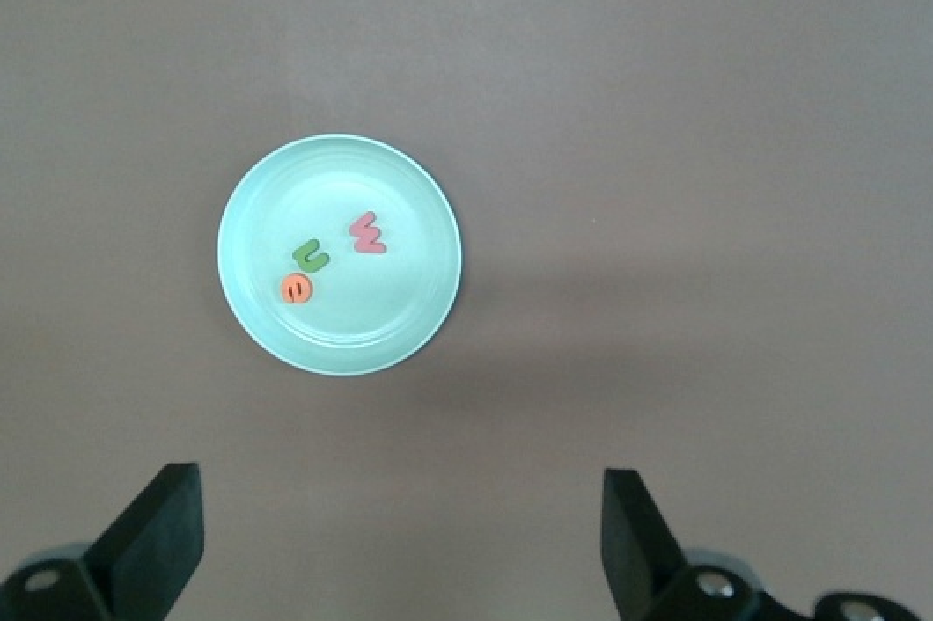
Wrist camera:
The width of the blue plate is 0.198 metres.
From the viewpoint of this photo, the blue plate is 0.570 metres away.
